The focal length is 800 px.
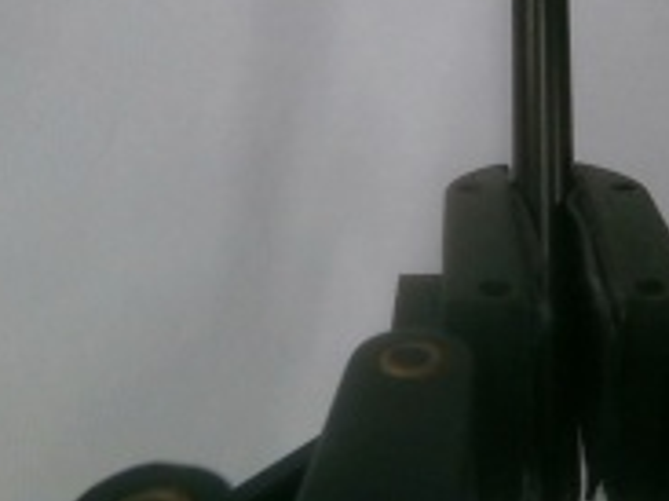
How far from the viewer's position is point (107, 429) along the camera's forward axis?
14.4 cm

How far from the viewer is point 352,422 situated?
0.066 m

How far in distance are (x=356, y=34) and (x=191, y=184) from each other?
43 mm

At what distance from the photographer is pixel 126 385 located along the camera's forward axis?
14.5cm

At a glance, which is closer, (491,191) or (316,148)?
(491,191)

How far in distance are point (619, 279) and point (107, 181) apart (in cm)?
10.2

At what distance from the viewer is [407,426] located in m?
0.065

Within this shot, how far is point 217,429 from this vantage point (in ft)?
0.472

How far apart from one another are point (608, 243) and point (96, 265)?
0.095 metres

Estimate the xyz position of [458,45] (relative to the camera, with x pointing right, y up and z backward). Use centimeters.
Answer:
(2.5, 4.1, -15.7)

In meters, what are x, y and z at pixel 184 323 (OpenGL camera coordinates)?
(-0.025, -0.012, -0.147)

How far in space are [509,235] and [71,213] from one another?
8.9 centimetres

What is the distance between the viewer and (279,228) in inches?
5.90

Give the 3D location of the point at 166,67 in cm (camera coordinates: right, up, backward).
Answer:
(-3.1, 3.5, -15.5)

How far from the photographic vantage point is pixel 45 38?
0.155m

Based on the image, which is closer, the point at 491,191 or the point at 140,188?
the point at 491,191

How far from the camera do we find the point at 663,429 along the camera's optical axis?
0.251ft

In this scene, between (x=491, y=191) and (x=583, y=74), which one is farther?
(x=583, y=74)

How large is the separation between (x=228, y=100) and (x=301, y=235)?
3.0 centimetres

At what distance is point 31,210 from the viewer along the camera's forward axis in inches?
5.90
